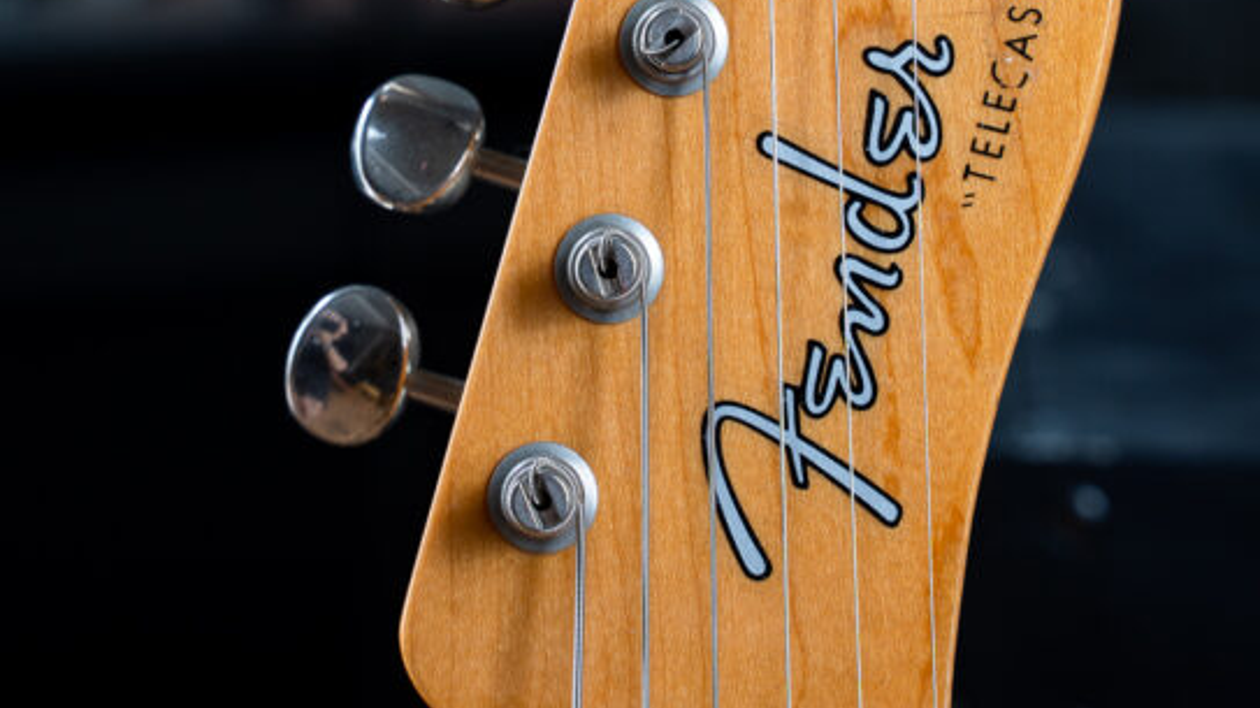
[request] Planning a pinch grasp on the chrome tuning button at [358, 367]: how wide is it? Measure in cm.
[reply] 1.6 centimeters
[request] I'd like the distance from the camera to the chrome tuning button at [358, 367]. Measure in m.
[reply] 0.281 meters
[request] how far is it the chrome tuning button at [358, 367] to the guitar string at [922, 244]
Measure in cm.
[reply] 5.7 centimeters
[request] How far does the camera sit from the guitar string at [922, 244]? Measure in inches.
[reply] 11.2 inches
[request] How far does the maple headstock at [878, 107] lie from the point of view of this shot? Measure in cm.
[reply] 28.5 centimeters
